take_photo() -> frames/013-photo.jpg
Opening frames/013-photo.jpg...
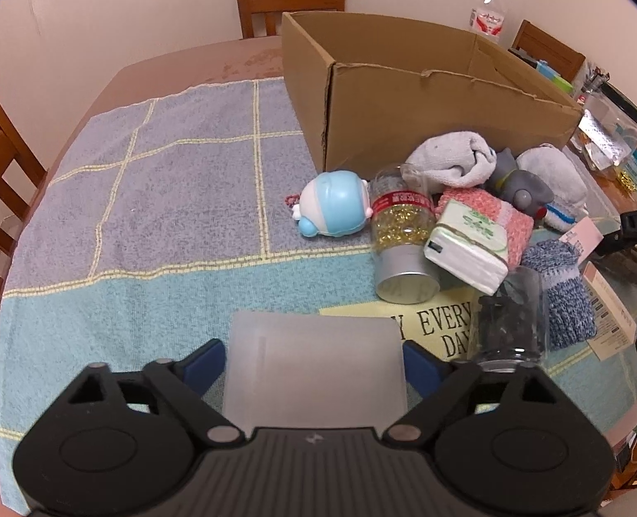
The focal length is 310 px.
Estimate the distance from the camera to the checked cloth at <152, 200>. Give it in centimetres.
23.5

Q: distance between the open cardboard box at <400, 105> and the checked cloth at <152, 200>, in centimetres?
21.2

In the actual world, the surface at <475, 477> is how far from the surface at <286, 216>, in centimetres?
21.2

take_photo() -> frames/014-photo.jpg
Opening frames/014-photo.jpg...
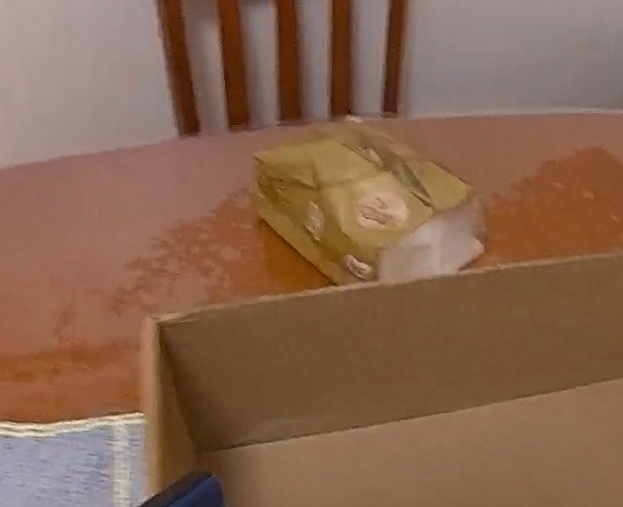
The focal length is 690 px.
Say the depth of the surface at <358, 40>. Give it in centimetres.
104.4

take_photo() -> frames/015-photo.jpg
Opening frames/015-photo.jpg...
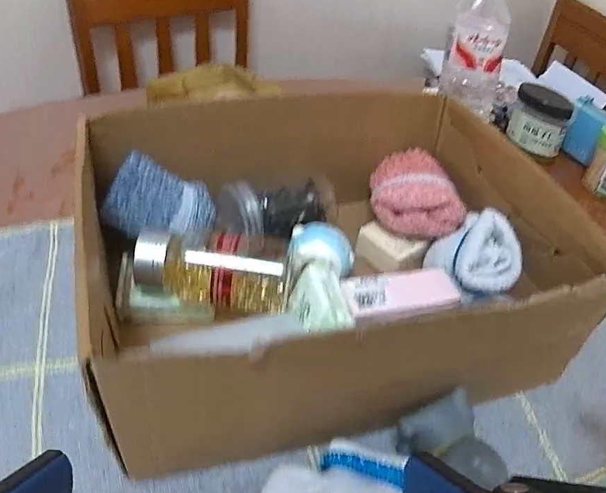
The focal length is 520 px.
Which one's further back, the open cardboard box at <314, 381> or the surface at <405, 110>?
surface at <405, 110>

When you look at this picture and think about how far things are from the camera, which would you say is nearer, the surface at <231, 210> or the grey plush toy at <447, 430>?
grey plush toy at <447, 430>

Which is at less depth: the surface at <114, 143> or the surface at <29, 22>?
surface at <114, 143>

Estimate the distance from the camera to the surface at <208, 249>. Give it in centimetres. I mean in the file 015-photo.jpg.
29.6

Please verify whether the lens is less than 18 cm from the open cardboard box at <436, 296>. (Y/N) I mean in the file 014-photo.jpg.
N

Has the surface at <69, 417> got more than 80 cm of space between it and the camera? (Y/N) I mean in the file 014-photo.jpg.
N

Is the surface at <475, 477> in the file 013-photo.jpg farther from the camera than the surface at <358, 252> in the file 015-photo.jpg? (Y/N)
N

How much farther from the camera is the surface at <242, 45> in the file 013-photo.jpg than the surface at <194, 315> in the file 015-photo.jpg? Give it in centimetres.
17.4

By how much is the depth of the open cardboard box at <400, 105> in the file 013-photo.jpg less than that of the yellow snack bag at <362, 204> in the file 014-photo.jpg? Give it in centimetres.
21.4

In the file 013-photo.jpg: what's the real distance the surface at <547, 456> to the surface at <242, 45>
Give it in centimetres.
67.6

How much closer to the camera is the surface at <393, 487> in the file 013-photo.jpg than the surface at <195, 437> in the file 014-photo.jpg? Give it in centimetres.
28.8

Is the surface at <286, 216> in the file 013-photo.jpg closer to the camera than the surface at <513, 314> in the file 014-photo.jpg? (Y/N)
Y

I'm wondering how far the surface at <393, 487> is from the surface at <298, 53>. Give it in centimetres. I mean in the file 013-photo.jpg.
30.7

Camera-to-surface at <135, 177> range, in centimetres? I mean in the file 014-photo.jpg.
53.4

